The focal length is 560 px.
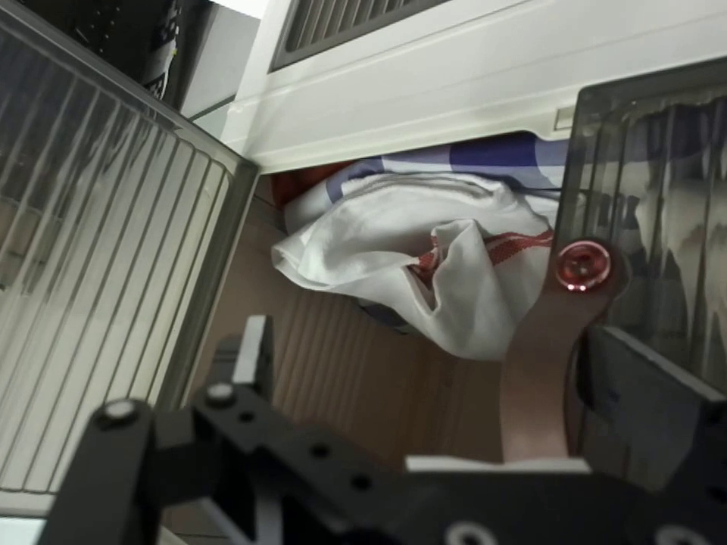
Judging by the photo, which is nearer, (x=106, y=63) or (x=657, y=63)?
(x=657, y=63)

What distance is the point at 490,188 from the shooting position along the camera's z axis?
0.888 ft

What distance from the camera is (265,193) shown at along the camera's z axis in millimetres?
347

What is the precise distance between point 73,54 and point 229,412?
0.712 ft

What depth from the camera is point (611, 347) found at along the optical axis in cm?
15.0

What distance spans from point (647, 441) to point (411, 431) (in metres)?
0.371

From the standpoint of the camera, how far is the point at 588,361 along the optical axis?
16.2 centimetres

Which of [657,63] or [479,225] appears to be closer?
[657,63]

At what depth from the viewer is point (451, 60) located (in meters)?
0.231

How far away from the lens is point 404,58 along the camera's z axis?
0.250 m

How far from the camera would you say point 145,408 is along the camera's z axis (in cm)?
10.5

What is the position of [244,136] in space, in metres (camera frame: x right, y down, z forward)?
(-0.072, -0.082, 0.331)

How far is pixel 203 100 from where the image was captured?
1.502m

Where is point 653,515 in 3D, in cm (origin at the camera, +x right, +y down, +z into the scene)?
(4.0, 3.3, 8.0)

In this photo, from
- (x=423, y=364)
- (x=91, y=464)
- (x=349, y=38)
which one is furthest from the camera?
(x=423, y=364)

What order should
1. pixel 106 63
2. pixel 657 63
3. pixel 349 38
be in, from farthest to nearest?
1. pixel 349 38
2. pixel 106 63
3. pixel 657 63

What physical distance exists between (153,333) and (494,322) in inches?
7.44

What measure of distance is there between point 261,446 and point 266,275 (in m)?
0.276

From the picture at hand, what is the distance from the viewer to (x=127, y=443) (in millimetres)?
95

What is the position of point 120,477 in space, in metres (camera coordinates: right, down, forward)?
(-0.040, 0.034, 0.088)

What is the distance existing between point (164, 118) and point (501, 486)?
0.843 ft

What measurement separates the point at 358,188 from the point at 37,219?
162 millimetres

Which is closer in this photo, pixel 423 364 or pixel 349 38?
pixel 349 38
